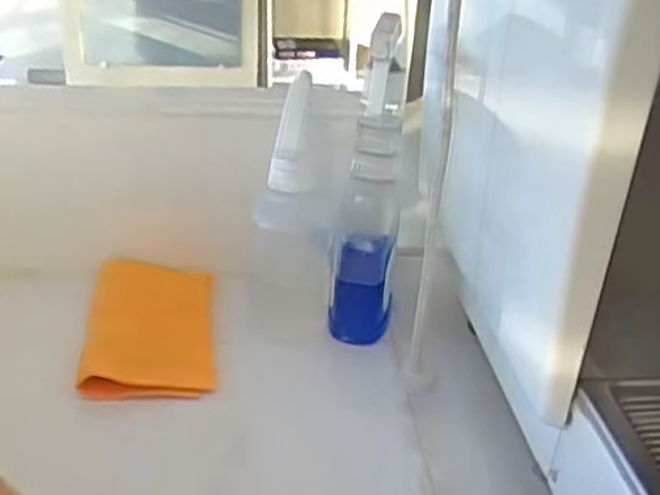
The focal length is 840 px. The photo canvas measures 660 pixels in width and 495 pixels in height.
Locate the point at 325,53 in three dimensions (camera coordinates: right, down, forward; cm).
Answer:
(-1.4, -66.1, 292.0)

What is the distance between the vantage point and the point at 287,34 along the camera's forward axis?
2.770 meters

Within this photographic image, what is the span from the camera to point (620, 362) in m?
0.461

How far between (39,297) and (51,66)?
87.27 inches

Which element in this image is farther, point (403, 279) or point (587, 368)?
point (403, 279)

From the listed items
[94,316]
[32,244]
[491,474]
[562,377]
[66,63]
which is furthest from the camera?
[66,63]

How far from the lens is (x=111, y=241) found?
2.506ft

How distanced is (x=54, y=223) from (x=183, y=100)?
173mm

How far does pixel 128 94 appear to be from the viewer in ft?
2.193

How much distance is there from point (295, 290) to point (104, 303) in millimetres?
154

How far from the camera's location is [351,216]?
25.29 inches

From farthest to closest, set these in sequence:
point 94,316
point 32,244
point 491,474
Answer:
point 32,244 > point 94,316 > point 491,474

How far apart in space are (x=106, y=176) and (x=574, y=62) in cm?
38.5

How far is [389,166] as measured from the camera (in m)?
0.620

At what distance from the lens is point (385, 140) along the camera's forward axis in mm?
612

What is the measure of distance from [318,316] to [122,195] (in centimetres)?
20.3

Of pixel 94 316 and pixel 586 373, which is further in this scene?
pixel 94 316

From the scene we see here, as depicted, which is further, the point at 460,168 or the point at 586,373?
the point at 460,168

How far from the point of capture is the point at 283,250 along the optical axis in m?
0.665

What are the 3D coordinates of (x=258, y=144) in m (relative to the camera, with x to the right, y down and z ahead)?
(-0.058, -0.084, 0.702)

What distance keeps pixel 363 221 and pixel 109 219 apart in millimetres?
240

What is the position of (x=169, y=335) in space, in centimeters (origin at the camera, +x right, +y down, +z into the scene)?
(-12.5, 7.0, 65.9)

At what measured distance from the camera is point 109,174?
2.350ft
